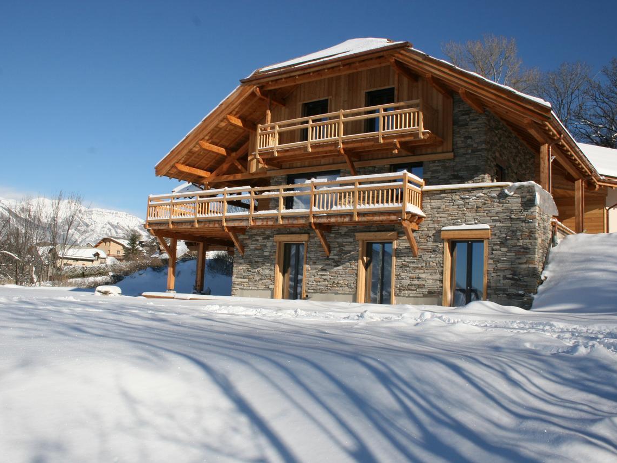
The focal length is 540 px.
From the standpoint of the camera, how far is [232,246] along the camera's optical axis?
911 inches

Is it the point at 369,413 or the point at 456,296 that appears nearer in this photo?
the point at 369,413

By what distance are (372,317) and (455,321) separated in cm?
153

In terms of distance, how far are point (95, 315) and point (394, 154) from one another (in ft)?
38.8

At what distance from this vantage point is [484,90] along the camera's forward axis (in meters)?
15.1

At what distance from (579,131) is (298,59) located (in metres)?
23.9

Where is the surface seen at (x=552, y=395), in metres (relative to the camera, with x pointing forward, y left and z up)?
(5.22, -2.34, -1.57)

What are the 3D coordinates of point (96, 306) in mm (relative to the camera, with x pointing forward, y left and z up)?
(10733, 4268, -1521)

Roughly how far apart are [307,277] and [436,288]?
4.27 meters

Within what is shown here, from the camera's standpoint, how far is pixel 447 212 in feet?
50.0

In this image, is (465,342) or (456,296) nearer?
(465,342)

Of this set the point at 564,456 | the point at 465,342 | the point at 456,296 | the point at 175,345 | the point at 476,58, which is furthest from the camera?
the point at 476,58

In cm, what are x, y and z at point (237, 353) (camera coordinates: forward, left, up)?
(489, 65, -111)

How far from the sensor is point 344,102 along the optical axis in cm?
1863

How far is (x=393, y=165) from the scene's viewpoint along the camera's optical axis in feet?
58.8

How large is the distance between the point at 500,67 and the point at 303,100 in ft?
64.6

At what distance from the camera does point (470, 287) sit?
48.8 feet

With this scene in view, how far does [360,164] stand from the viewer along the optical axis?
18178 millimetres

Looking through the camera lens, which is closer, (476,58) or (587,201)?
(587,201)

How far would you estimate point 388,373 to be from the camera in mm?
4810

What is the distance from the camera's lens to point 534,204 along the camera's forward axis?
1402 centimetres

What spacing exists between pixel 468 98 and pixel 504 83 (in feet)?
66.1

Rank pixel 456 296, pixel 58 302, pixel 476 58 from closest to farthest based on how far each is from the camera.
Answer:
pixel 58 302, pixel 456 296, pixel 476 58
